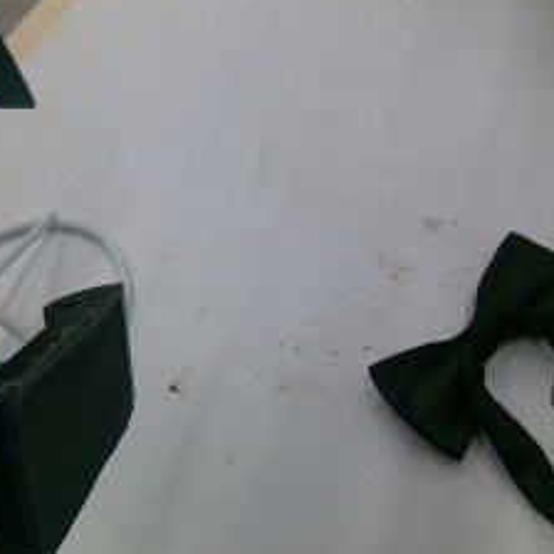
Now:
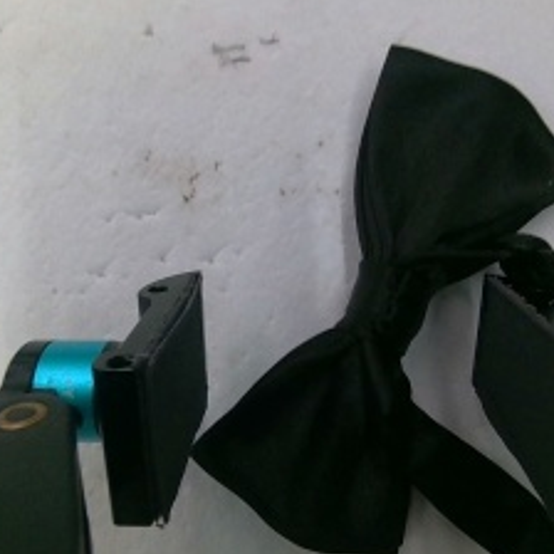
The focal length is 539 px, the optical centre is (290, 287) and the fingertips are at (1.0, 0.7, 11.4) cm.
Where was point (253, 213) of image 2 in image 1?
[425, 291]
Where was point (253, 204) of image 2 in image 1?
[426, 287]
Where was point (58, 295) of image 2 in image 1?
[318, 302]
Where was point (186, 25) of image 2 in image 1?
[415, 208]
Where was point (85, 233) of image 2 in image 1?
[340, 280]
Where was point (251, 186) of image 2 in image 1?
[426, 279]
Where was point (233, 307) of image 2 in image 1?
[402, 329]
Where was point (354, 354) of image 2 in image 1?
[458, 349]
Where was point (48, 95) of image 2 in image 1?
[341, 221]
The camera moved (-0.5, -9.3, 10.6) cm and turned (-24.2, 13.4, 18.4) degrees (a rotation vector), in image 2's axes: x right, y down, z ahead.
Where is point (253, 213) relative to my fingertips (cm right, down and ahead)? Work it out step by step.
Same point in image 1: (425, 291)
Lens distortion: small
Without the rotation = (425, 291) rotated by (24.2, -13.4, -18.4) degrees = (259, 29)
Parallax in y = 29 - 213 = -184 px
Pixels from centre = 29 - 287 = -258 px
Depth = (focal length * move down - pixels from centre * move ahead) / parallax = (539 * (-9.3) - (-258) * 10.6) / (-184) = (-5012.7 - (-2734.8)) / (-184) = -2277.9 / (-184) = 12.4 cm
Right of the camera = (x - centre x) * depth / focal length = (253 - 290) * 12.4 / 539 = -0.9 cm
Down from the camera = (y - centre y) * depth / focal length = (213 - 287) * 12.4 / 539 = -1.7 cm
From the fingertips = (right, down, depth) - fingertips = (-0.9, -1.7, 12.4) - (1.0, 0.7, 11.4) = (-1.9, -2.4, 1.0) cm
Between the fingers? no
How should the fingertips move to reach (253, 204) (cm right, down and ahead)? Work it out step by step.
Same point in image 1: (426, 287)
Lens distortion: small
Without the rotation = (426, 287) rotated by (24.2, -13.4, -18.4) degrees = (259, 24)
Parallax in y = 24 - 204 = -180 px
Pixels from centre = 24 - 287 = -263 px
Depth = (focal length * move down - pixels from centre * move ahead) / parallax = (539 * (-9.3) - (-263) * 10.6) / (-180) = (-5012.7 - (-2787.8)) / (-180) = -2224.9 / (-180) = 12.4 cm
Right of the camera = (x - centre x) * depth / focal length = (253 - 290) * 12.4 / 539 = -0.9 cm
Down from the camera = (y - centre y) * depth / focal length = (204 - 287) * 12.4 / 539 = -1.9 cm
From the fingertips = (right, down, depth) - fingertips = (-0.9, -1.9, 12.4) - (1.0, 0.7, 11.4) = (-1.9, -2.6, 1.0) cm
Between the fingers? no
